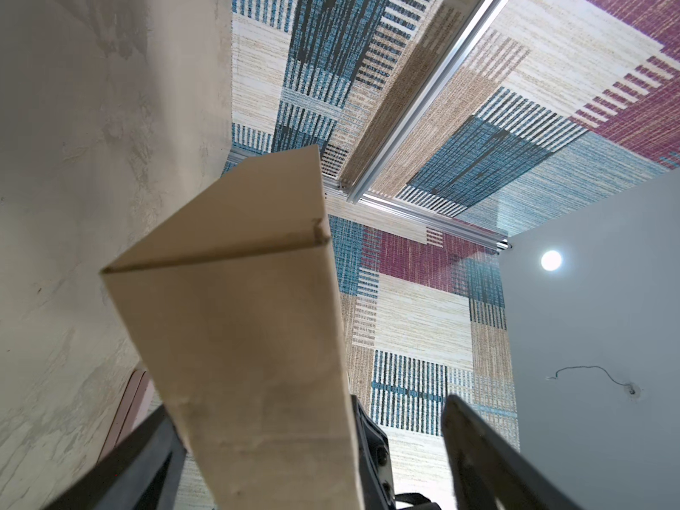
What distance separates the spot at pixel <422, 114> from the camera? No need to be exact. Tell me briefly.
Answer:
The depth is 58 centimeters.
Depth estimate for the spot at pixel <401, 395>, please. No need to be exact. Tell me briefly.
Answer:
The spot at pixel <401, 395> sits about 74 centimeters away.
Depth order question: does the spot at pixel <602, 302> come after the spot at pixel <322, 110> going away from the camera? (yes/no)
Answer:
yes
